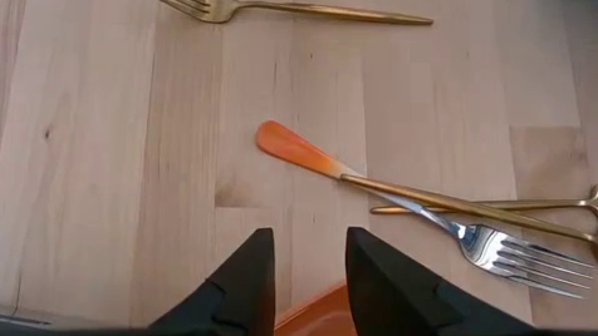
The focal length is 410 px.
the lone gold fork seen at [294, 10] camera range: 29.0 cm
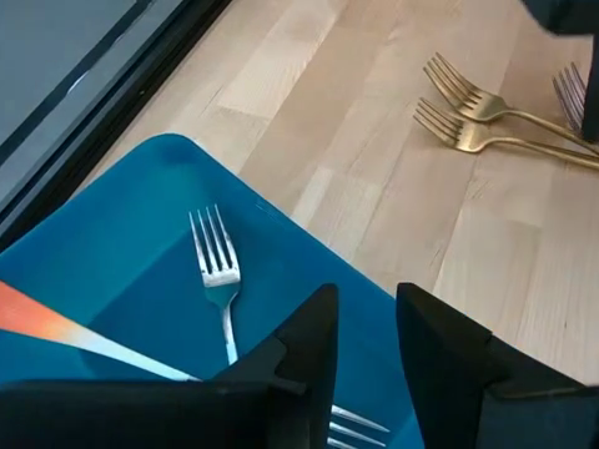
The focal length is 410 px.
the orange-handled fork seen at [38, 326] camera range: 17.9 cm
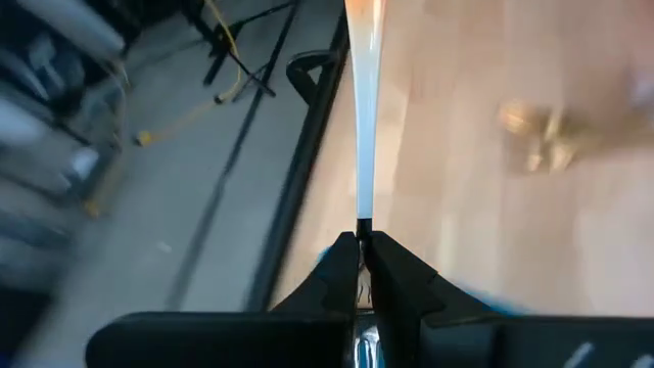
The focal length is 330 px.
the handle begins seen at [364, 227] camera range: 10.3 cm
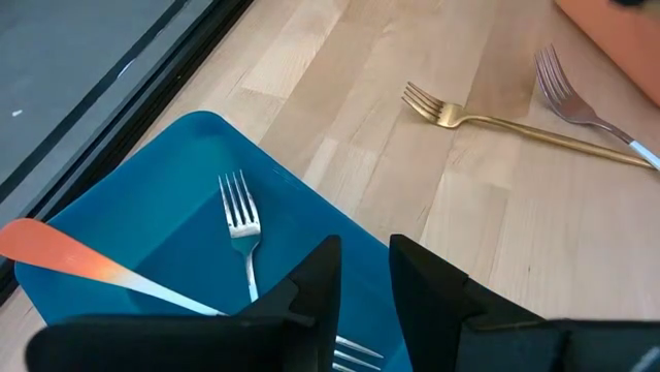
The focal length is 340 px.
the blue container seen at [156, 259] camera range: 22.8 cm
